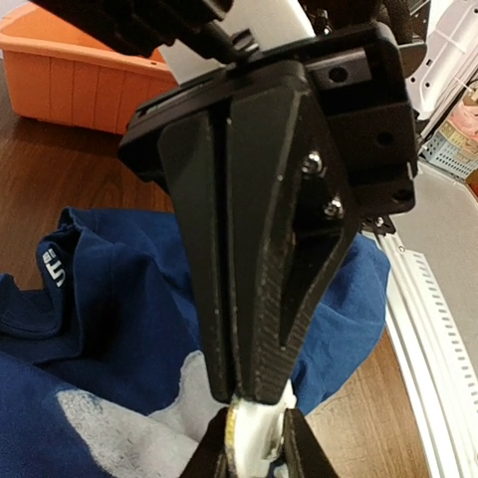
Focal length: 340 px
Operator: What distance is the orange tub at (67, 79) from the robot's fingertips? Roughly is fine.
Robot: 13 in
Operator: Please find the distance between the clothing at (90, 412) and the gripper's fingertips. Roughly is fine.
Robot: 3 in
